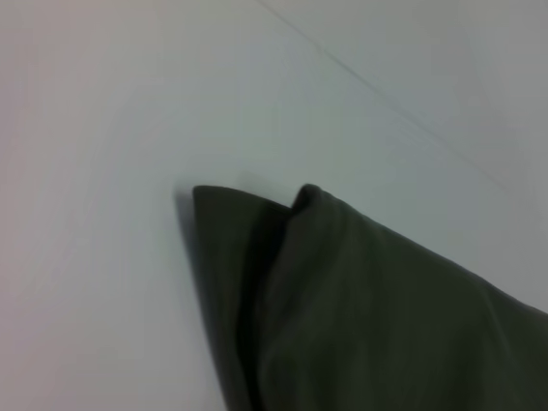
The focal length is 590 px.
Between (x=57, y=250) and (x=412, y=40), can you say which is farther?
(x=412, y=40)

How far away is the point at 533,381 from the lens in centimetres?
32.1

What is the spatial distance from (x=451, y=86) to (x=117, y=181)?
0.346 m

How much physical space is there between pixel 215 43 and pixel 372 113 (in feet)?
0.389

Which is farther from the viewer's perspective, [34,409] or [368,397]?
[368,397]

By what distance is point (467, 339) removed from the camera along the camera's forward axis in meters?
0.285

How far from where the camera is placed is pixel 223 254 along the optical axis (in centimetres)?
20.5

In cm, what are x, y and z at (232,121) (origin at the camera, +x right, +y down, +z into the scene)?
(-1.8, -3.7, 25.8)

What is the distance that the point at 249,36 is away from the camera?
0.985 feet

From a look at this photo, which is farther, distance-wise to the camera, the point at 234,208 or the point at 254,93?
the point at 254,93

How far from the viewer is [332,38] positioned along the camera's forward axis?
14.39 inches

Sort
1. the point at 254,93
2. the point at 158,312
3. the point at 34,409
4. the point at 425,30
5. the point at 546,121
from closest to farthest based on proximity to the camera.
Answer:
the point at 34,409 < the point at 158,312 < the point at 254,93 < the point at 425,30 < the point at 546,121

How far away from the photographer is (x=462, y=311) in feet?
0.949

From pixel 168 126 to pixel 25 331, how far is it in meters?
0.101

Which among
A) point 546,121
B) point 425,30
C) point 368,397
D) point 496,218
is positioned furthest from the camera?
point 546,121

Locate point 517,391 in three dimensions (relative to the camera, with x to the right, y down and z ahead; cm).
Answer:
(12.4, 9.5, 30.4)

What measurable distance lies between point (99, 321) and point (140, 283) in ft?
0.066

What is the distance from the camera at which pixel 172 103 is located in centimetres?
23.6

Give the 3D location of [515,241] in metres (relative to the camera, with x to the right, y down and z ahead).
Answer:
(0.167, 0.025, 0.416)

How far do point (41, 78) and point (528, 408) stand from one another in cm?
27.6

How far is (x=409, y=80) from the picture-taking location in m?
0.419

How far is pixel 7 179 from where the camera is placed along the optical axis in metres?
0.171

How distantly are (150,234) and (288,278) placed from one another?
5.2 cm
